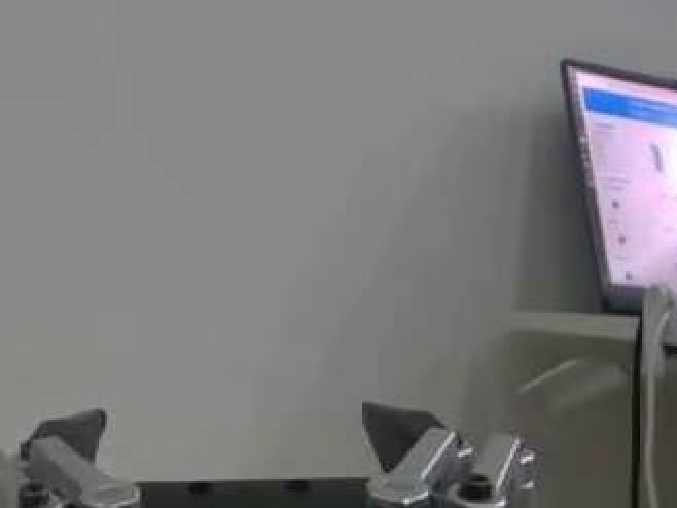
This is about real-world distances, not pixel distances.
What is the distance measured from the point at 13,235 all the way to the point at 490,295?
464 mm

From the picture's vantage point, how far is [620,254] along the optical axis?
25.72 inches

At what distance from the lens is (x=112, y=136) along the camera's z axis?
58.1 cm

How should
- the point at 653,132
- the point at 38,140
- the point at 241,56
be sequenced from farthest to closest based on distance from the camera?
1. the point at 653,132
2. the point at 241,56
3. the point at 38,140

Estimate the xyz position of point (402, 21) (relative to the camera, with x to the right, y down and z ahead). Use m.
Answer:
(0.059, -0.230, 0.701)

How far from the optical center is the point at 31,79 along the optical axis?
556 millimetres

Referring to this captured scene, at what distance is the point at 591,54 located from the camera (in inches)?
31.10

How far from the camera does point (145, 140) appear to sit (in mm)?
593

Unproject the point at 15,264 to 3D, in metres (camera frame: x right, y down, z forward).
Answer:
(-0.277, 0.008, 0.545)

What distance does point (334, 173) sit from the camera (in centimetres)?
66.2

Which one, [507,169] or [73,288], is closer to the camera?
[73,288]

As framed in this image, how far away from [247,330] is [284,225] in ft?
0.34

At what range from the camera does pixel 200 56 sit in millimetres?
616

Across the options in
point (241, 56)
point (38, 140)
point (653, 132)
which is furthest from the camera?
point (653, 132)

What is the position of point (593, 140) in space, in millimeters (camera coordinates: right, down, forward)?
(234, -105, 689)

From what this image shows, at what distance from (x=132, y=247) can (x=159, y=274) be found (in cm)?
3.4

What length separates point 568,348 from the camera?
0.65 meters

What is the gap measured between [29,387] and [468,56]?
535 millimetres

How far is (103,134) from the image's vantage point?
1.898ft

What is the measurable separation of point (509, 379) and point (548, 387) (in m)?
0.08

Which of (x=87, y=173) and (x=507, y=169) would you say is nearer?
(x=87, y=173)

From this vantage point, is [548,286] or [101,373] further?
[548,286]

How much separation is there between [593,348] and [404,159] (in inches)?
9.51
